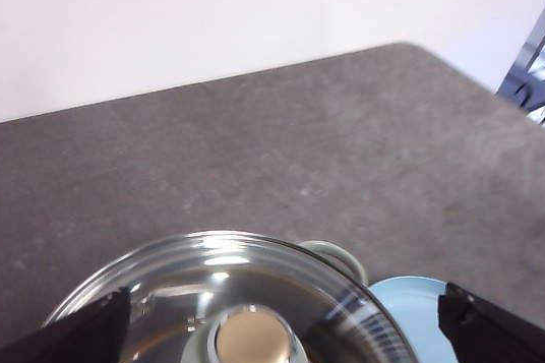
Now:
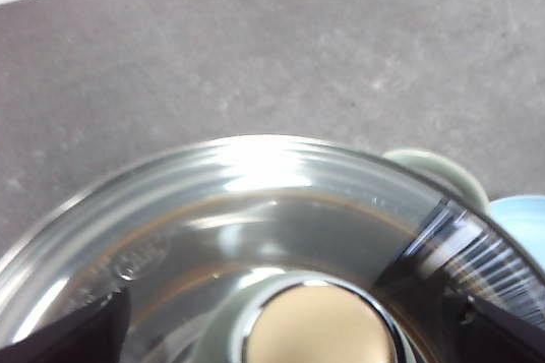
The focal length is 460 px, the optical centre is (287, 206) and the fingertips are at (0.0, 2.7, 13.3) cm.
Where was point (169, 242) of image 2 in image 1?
[154, 302]
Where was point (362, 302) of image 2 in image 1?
[277, 319]
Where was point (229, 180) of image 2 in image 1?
[195, 259]
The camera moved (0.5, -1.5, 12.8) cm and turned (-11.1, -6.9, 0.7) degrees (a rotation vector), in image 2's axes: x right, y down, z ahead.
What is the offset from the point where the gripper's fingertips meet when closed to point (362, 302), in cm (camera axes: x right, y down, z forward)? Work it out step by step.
Same point in image 1: (277, 319)
Lens distortion: small
Corrected for the turn = (277, 319) rotated by (11.1, 6.9, -0.7) degrees = (333, 228)
Shift in y = 228 - 302 = -74 px
Pixels from centre = 228 - 206 = 22 px
Depth = (focal length * move down - pixels from centre * move ahead) / shift = (460 * (-1.5) - 22 * 12.8) / (-74) = (-690 - 281.6) / (-74) = -971.6 / (-74) = 13.1 cm
Right of the camera = (x - centre x) * depth / focal length = (362 - 287) * 13.1 / 460 = 2.1 cm
Down from the camera = (y - centre y) * depth / focal length = (302 - 206) * 13.1 / 460 = 2.7 cm
From the fingertips = (right, down, depth) - fingertips = (2.1, 2.7, 13.1) - (0.0, 2.7, 13.3) = (2.1, 0.0, -0.2) cm
Between the fingers? maybe
